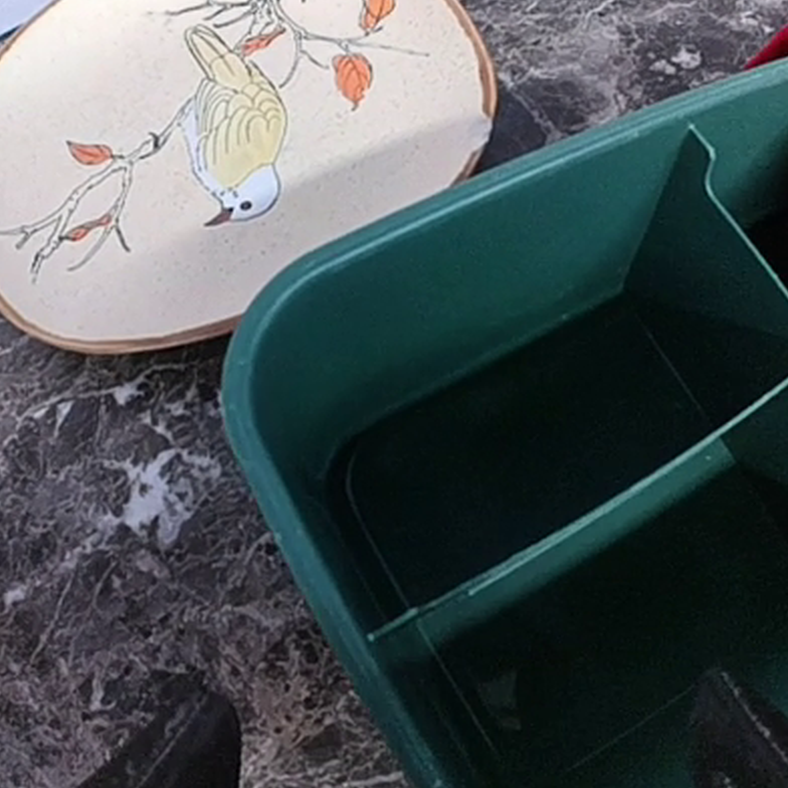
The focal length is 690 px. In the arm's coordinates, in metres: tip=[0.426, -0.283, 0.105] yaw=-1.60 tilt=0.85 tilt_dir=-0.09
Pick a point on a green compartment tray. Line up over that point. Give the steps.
Green compartment tray: at (602, 425)
Where the gripper would land: (443, 688)
Gap right in the image ≈ 0.048 m
Gap up in the image ≈ 0.073 m
Image right, in the arm's axes = (cos(yaw), sin(yaw)) = (cos(-1.60), sin(-1.60)) = (-0.029, -1.000)
Image up, in the arm's axes = (-sin(yaw), cos(yaw)) = (1.000, -0.029)
Move = gap right × image right + gap up × image up = 0.048 × (-0.029, -1.000) + 0.073 × (1.000, -0.029) = (0.072, -0.050) m
Target = tip + move = (0.426, -0.283) + (0.072, -0.050) = (0.498, -0.333) m
Length of the move = √(0.072² + (-0.050)²) = 0.088 m
Lined up before moving (within 0.02 m)? 0.088 ≥ 0.02, so no
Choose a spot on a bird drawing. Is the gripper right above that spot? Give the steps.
Bird drawing: at (236, 121)
Where the gripper would land: (443, 688)
Gap right in the image ≈ -0.071 m
Gap up in the image ≈ 0.180 m
Image right, in the arm's axes = (cos(yaw), sin(yaw)) = (cos(-1.60), sin(-1.60)) = (-0.029, -1.000)
Image up, in the arm's axes = (-sin(yaw), cos(yaw)) = (1.000, -0.029)
Move = gap right × image right + gap up × image up = -0.071 × (-0.029, -1.000) + 0.180 × (1.000, -0.029) = (0.182, 0.066) m
Target = tip + move = (0.426, -0.283) + (0.182, 0.066) = (0.608, -0.217) m
Length of the move = √(0.182² + 0.066²) = 0.194 m
Lined up (within 0.02 m)? 0.194 ≥ 0.02, so no
